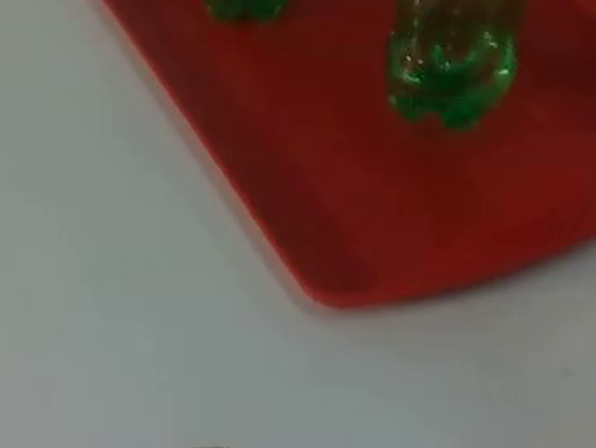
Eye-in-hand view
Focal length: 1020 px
**Question:** depth from camera for pixel x=87, y=373
Tell me briefly.
**Answer:** Close to 46.9 centimetres.

**Question:** Estimate the distance between the camera and pixel x=244, y=300. Tell me briefly.
**Answer:** 49.5 centimetres or so.

**Question:** From this vantage point, how far off is pixel x=14, y=395? Answer in a sentence.
**Answer:** Pixel x=14, y=395 sits about 46.2 centimetres away.

